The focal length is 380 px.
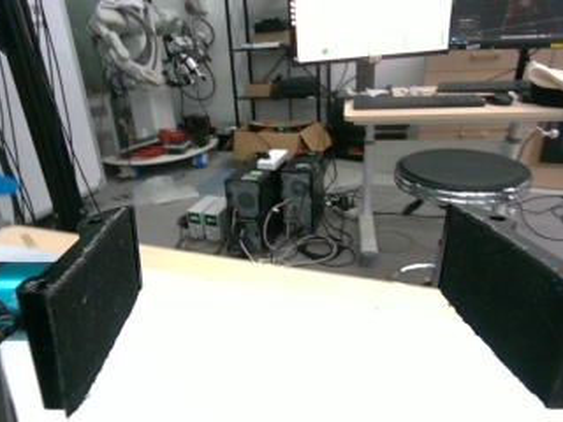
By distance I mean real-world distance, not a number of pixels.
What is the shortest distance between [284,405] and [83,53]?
10.886 ft

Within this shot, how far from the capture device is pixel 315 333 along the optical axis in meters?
0.392

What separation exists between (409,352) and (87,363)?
13.73 inches

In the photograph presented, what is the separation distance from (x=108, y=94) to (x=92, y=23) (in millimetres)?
622

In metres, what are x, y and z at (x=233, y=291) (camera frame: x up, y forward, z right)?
(-0.096, 0.458, -0.059)

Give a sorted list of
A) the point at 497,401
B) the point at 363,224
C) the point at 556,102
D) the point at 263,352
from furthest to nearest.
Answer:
1. the point at 363,224
2. the point at 556,102
3. the point at 263,352
4. the point at 497,401

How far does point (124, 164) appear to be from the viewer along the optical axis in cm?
283.4

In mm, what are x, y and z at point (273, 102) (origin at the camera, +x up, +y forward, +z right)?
(963, 3410, -77)

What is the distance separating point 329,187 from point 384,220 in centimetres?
49.4

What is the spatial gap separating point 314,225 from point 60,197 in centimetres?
114.7

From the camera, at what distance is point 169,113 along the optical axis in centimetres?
319.3

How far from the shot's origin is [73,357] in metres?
0.065

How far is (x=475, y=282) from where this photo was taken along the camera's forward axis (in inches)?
3.61

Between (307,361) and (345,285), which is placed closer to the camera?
(307,361)

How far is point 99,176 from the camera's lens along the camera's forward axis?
8.250 feet

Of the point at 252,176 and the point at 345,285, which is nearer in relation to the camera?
the point at 345,285

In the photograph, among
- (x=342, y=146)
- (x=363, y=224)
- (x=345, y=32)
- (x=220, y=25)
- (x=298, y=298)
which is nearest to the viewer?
(x=298, y=298)

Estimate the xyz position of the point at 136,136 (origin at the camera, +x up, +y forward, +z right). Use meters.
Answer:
(0.627, 3.110, -1.218)

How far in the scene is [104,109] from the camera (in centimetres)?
286.5

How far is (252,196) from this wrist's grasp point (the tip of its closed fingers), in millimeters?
1555

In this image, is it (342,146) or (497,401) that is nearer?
(497,401)

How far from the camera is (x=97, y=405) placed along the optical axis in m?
0.316

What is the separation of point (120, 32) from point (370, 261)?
2352 mm

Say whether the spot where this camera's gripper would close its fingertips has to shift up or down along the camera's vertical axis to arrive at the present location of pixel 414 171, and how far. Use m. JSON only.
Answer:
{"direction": "up", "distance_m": 0.110}

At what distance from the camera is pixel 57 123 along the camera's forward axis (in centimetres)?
131.1

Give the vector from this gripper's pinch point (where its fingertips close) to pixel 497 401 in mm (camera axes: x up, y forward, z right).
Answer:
(-145, 205, 171)

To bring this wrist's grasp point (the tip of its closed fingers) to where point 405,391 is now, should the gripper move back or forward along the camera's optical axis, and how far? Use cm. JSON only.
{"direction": "forward", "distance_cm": 21.4}
